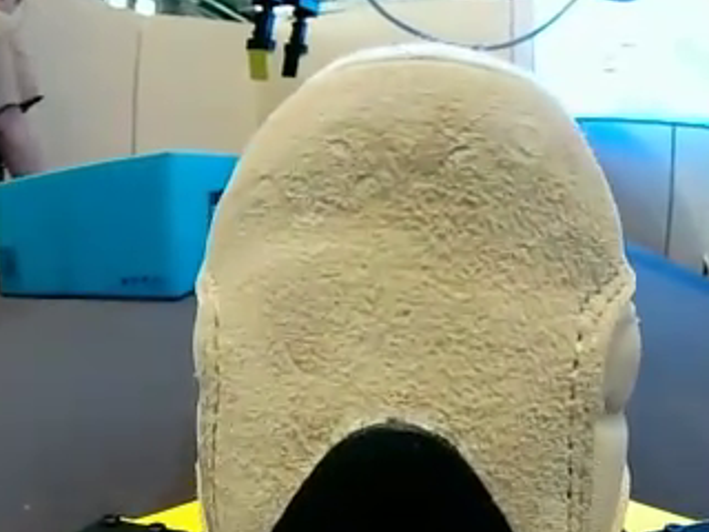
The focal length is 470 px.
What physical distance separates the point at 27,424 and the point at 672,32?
212.0 centimetres

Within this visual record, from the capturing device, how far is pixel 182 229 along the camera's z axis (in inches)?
17.36

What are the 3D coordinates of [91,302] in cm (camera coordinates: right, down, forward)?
(-28.1, 3.1, 44.2)

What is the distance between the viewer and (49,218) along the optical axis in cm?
44.2

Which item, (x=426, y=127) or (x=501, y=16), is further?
(x=501, y=16)

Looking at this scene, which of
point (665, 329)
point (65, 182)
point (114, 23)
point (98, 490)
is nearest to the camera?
point (98, 490)

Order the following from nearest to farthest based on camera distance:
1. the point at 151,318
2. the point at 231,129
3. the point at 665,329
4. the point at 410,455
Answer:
the point at 410,455, the point at 665,329, the point at 151,318, the point at 231,129

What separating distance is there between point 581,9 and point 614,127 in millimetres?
585

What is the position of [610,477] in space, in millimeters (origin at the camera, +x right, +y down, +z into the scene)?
(36, 30, 55)

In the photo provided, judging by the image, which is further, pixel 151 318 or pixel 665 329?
pixel 151 318

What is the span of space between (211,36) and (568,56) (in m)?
1.947

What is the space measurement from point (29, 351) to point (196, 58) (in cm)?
257.6

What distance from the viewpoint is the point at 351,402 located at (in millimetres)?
56

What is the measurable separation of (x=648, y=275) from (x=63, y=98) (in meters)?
2.294

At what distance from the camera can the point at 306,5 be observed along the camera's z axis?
0.502 m

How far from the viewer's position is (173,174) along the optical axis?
41.6 centimetres

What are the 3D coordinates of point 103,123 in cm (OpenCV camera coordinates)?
(-130.3, -75.5, 208.9)

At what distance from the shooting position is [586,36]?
166.8 centimetres

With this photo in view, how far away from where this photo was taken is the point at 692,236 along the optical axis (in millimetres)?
1795

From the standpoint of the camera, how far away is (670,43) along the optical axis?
140.8cm

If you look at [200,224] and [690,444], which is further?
[200,224]

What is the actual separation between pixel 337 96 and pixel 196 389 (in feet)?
0.719

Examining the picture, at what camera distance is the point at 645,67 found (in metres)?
1.501
